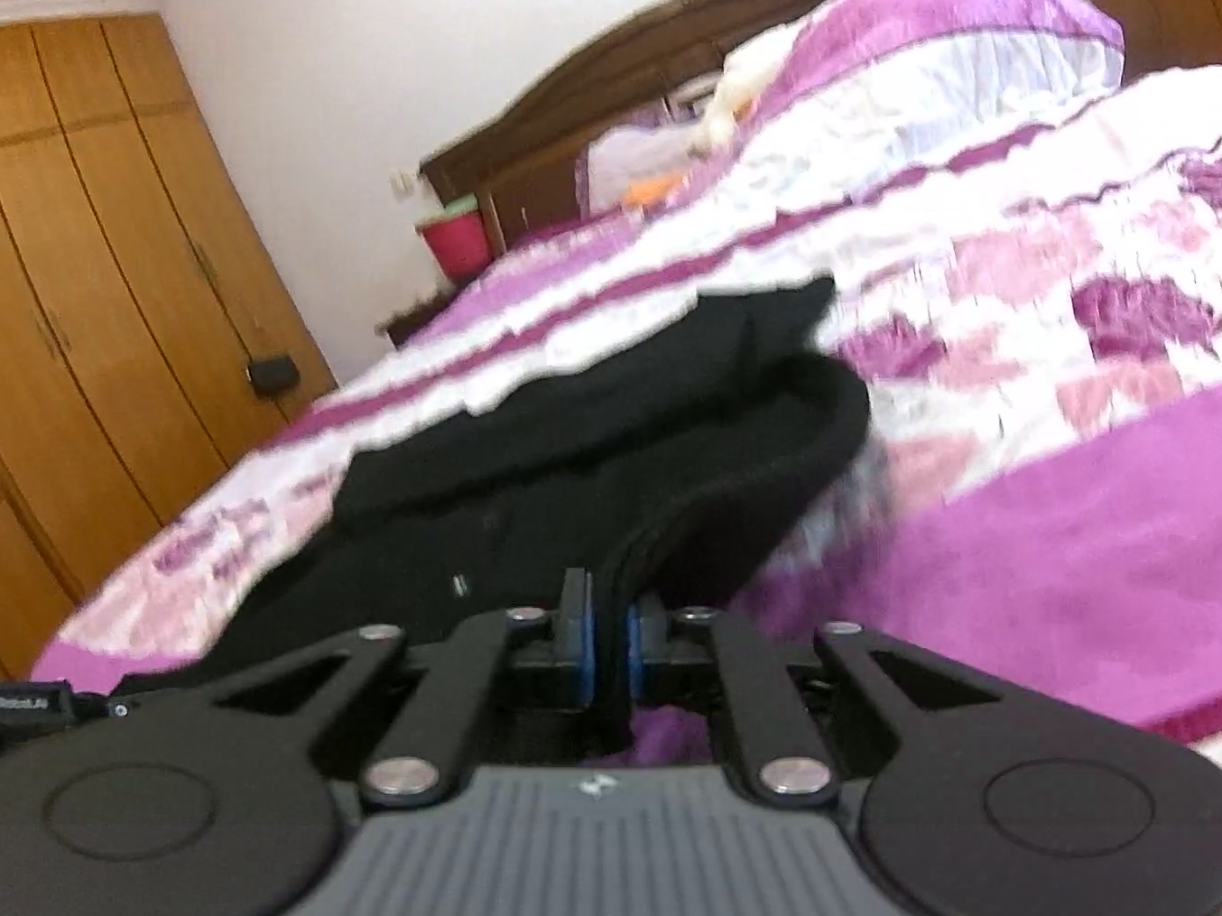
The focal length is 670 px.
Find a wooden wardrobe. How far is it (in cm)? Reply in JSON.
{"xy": [81, 286], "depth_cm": 182.9}
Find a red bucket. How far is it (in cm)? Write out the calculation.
Position in the image: (457, 241)
Edges: (435, 256), (487, 237)
Span in pixels = √((487 - 435)² + (256 - 237)²) = 55 px
Real span ≈ 20.2 cm
Depth = focal length × real span / span in pixels = 670 × 20.2 / 55 = 246.1 cm
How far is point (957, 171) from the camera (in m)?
0.60
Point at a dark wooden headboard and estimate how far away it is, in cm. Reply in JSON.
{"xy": [517, 160], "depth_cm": 230.8}
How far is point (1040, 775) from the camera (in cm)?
4.8
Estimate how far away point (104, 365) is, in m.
1.87
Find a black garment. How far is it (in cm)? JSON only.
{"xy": [668, 465], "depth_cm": 34.3}
